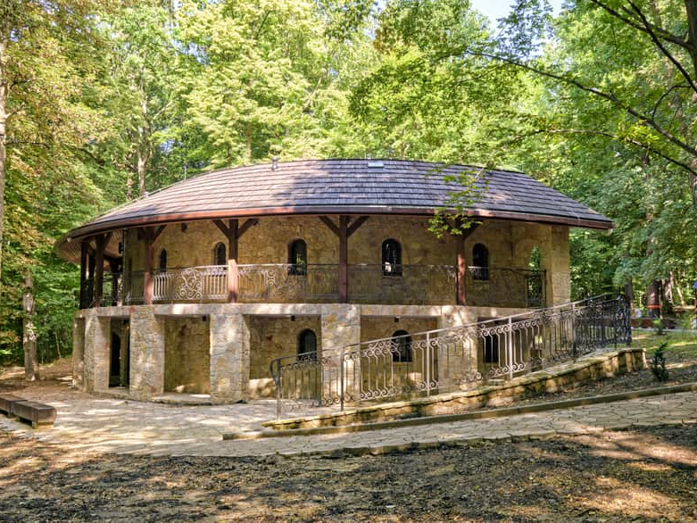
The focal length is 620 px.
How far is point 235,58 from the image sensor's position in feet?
110

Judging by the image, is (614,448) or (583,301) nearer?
(614,448)

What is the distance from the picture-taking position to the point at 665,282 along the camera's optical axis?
37873 mm

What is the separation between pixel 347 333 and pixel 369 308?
0.89 metres

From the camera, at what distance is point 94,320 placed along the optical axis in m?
19.8

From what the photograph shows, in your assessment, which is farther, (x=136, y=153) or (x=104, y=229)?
(x=136, y=153)

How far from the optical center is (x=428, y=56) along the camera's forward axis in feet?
40.6

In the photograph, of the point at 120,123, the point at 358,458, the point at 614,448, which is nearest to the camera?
the point at 614,448

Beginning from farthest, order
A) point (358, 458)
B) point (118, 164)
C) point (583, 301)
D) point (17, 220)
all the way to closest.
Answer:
1. point (118, 164)
2. point (17, 220)
3. point (583, 301)
4. point (358, 458)

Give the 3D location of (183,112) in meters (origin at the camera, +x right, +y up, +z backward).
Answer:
(-9.36, 8.49, -35.28)

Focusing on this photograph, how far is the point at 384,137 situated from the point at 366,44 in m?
7.19

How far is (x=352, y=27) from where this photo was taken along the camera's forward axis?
13149 mm

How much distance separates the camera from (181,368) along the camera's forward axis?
65.5 ft

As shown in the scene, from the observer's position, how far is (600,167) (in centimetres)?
3249

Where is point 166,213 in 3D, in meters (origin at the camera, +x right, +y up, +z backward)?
(-5.04, 1.32, -17.23)

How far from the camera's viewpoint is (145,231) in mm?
19063

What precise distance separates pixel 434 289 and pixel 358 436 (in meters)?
9.73

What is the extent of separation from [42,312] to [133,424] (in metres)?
17.8

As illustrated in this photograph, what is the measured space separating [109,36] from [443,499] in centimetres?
3487

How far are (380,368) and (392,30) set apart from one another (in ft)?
30.6

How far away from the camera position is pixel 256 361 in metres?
18.7

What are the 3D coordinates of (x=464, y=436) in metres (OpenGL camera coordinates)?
(1.48, -2.23, -7.84)

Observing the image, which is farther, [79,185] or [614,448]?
[79,185]
